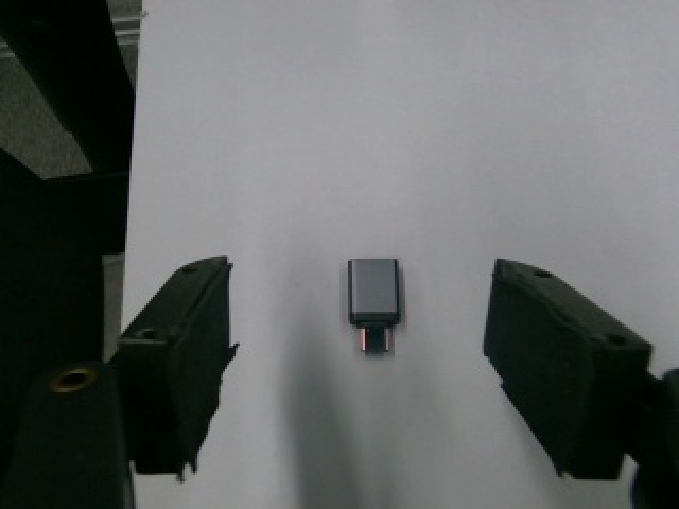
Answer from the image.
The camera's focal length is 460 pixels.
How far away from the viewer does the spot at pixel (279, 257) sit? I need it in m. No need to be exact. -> The spot at pixel (279, 257) has a depth from the camera of 0.14 m.
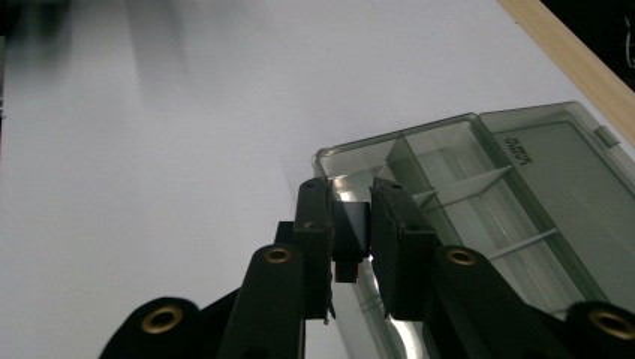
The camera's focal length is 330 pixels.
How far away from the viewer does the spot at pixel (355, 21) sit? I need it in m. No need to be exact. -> The spot at pixel (355, 21) has a depth from the camera of 0.35 m.
